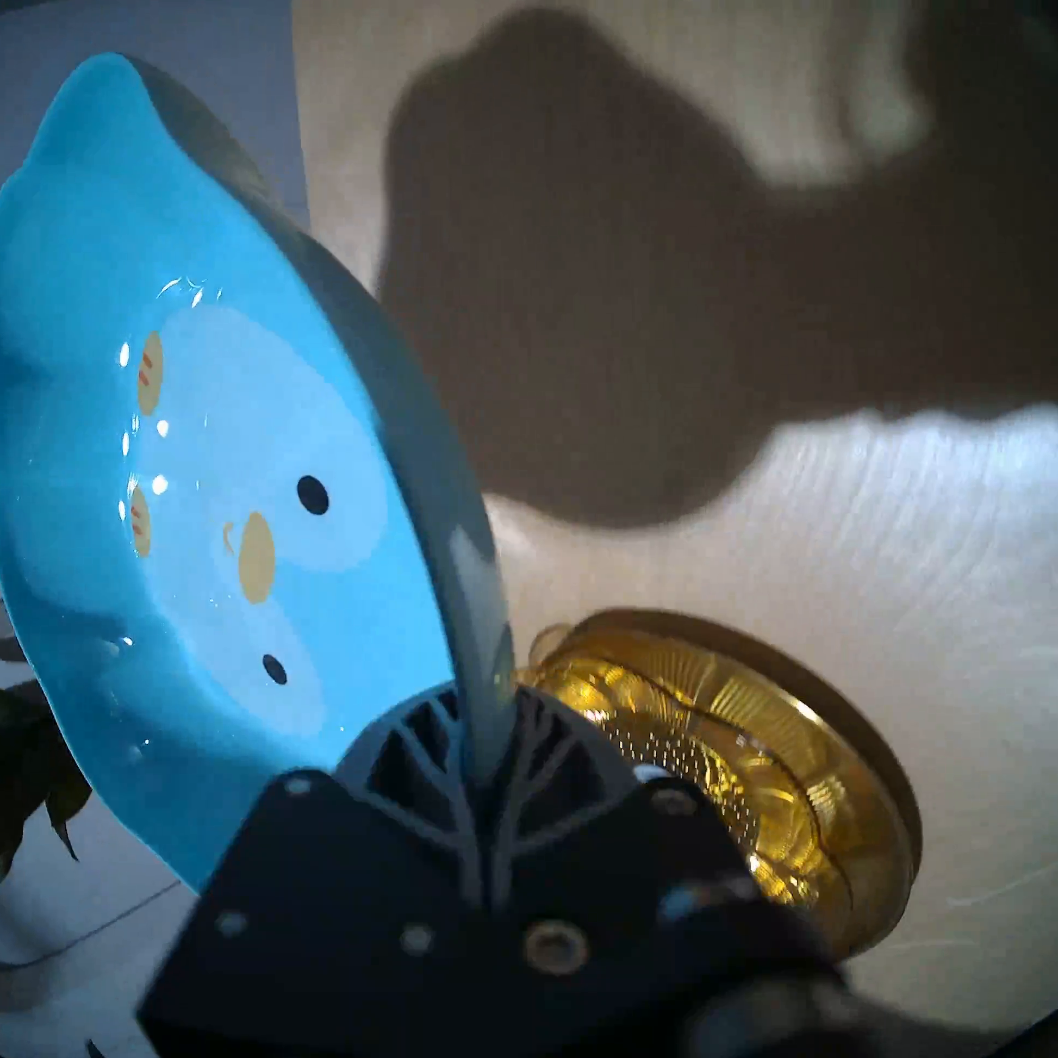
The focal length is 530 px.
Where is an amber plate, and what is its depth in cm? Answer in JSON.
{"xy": [723, 754], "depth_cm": 23.8}
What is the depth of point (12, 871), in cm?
125.6
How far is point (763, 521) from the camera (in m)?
0.20
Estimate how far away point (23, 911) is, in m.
1.30
